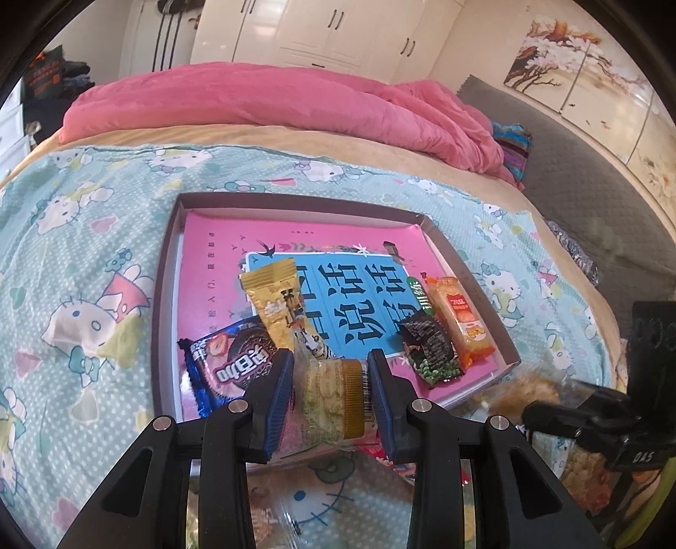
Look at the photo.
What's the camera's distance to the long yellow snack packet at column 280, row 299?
14.3 cm
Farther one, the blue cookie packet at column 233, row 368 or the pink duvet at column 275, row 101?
the pink duvet
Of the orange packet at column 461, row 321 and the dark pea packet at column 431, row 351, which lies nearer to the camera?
the dark pea packet
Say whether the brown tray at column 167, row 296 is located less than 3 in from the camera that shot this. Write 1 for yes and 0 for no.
0
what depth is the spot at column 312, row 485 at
12.7 cm
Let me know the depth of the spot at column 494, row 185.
89.4 cm
